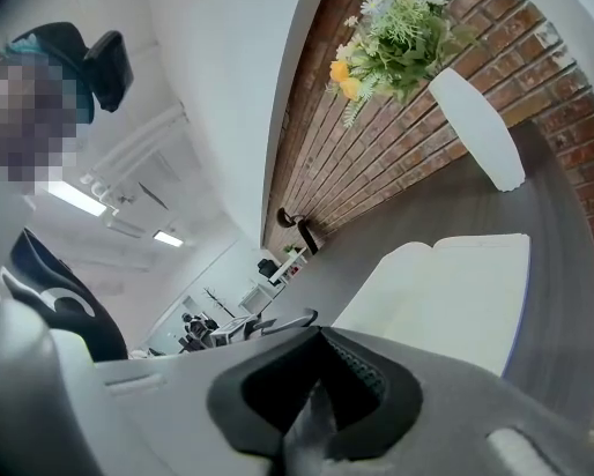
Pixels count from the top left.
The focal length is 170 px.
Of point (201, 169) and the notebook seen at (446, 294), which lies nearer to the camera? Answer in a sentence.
The notebook seen at (446, 294) is nearer the lens.
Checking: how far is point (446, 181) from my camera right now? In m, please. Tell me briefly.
Around 0.36 meters.
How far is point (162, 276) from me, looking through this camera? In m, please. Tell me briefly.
4.44 meters, roughly.
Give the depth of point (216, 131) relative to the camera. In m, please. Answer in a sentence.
I'd estimate 1.32 meters.
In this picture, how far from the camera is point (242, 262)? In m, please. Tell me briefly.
Approximately 5.06 meters.
